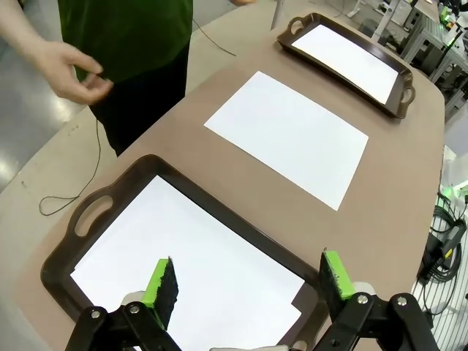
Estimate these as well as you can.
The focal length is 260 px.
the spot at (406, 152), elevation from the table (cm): 0.0
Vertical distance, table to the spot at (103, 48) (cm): 7.3
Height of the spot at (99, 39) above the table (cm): 9.9
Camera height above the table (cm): 40.9
